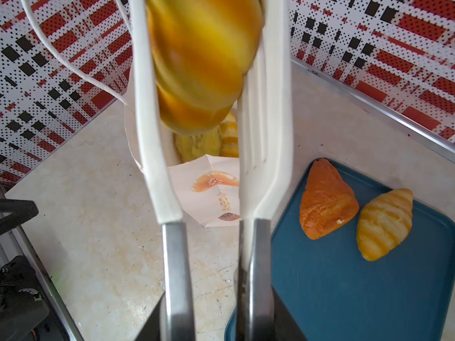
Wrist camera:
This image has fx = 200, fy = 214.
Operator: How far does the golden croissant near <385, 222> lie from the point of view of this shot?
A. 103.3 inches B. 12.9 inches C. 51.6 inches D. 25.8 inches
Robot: B
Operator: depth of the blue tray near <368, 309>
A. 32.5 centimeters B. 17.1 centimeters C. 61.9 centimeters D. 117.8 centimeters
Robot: A
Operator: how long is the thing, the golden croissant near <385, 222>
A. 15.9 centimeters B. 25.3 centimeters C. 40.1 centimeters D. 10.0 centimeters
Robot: D
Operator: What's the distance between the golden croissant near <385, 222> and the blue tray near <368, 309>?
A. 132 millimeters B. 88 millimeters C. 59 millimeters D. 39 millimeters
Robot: A
